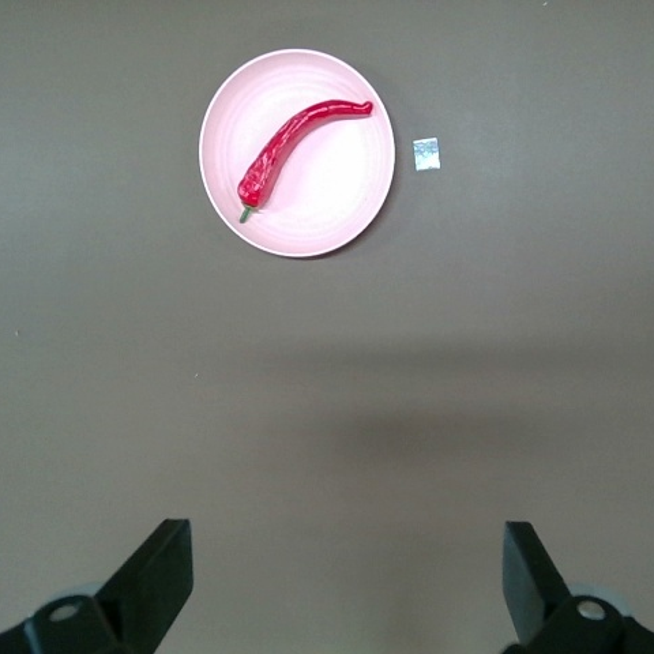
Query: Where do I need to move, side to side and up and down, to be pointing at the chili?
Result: left by 117 millimetres and up by 178 millimetres
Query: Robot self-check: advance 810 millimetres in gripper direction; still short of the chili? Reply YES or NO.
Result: NO
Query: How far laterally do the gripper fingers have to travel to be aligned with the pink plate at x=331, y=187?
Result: left by 43 millimetres
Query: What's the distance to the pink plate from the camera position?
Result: 542 millimetres
